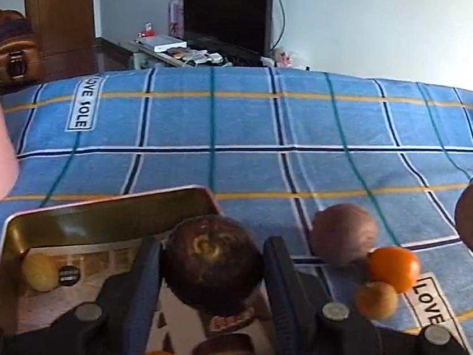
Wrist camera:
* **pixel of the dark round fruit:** <212, 263>
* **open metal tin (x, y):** <104, 219>
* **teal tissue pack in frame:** 0
